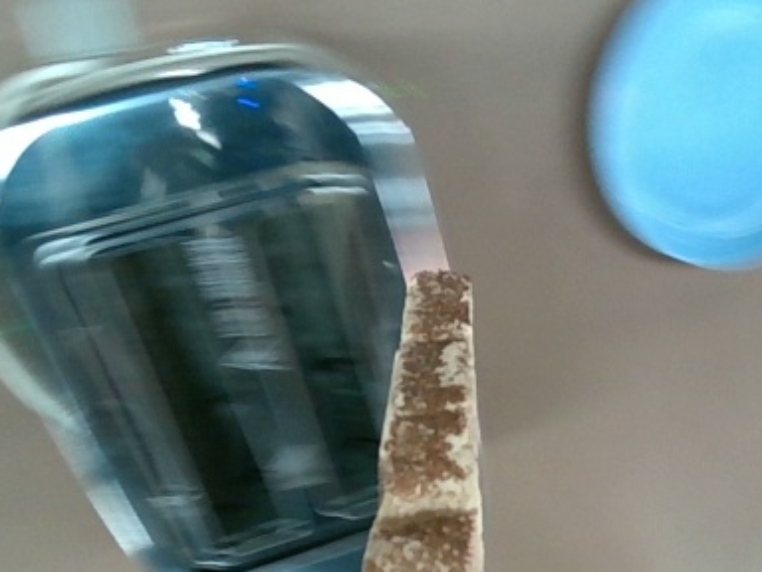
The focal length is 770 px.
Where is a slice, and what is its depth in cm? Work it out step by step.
Location: (427, 487)
Edges: (366, 555), (483, 555)
Apparent size = 483 - 366 = 117 px
Actual size ≈ 1.9 cm
Distance = focal length * actual size / apparent size = 770 * 1.9 / 117 = 12.5 cm
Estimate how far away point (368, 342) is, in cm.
31.7
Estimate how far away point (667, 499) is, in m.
0.643
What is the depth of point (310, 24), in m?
0.415
